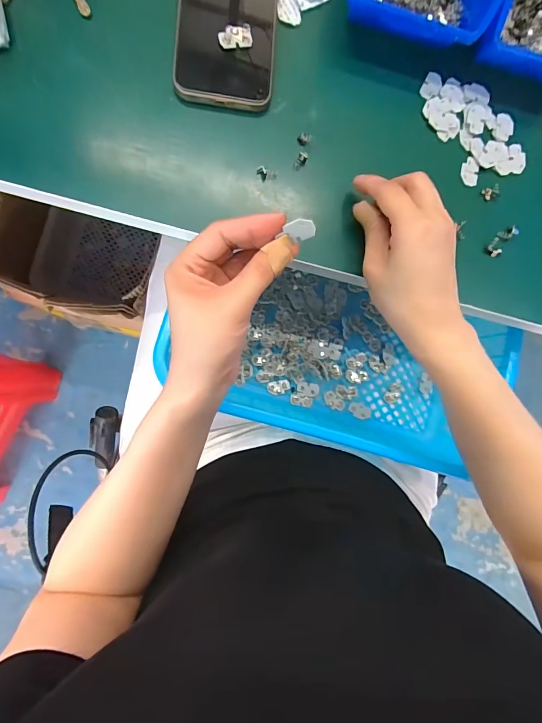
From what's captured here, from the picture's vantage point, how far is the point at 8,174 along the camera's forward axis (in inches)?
11.22

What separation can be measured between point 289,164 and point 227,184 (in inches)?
2.16

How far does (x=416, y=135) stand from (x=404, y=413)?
29.0 centimetres

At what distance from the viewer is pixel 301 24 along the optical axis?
1.073 ft

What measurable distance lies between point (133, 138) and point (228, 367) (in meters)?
0.20

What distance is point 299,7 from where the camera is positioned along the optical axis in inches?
12.81

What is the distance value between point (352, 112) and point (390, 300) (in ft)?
0.59

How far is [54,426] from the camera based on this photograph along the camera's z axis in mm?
926

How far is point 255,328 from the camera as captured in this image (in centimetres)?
44.3

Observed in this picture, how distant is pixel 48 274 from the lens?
786mm

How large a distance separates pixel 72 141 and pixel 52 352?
30.97 inches

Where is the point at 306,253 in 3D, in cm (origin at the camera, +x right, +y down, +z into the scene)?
(3.0, -9.3, 32.4)

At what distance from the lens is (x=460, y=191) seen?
338mm

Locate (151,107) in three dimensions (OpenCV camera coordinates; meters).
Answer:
(-0.095, -0.202, 0.300)

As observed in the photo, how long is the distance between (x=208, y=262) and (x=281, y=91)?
0.18 metres

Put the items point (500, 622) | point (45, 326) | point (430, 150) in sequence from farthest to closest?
1. point (45, 326)
2. point (430, 150)
3. point (500, 622)

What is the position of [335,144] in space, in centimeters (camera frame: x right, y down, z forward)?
(5.5, -18.7, 32.3)

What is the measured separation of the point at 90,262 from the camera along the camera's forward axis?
844 mm

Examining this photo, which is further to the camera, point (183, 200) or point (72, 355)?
point (72, 355)

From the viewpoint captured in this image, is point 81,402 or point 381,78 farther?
point 81,402

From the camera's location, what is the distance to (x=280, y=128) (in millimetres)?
313

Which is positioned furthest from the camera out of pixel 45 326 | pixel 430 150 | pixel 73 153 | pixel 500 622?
pixel 45 326
